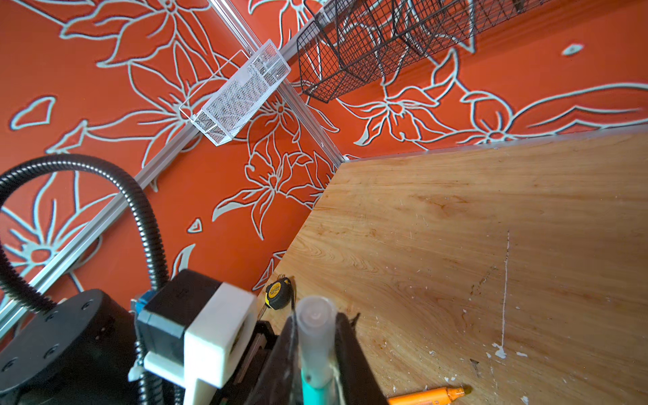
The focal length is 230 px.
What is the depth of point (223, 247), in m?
0.672
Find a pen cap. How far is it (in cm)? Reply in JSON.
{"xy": [316, 309], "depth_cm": 8.6}
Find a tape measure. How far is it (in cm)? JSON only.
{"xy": [280, 294], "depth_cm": 57.3}
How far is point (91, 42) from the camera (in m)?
0.493
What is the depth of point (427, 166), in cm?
57.1
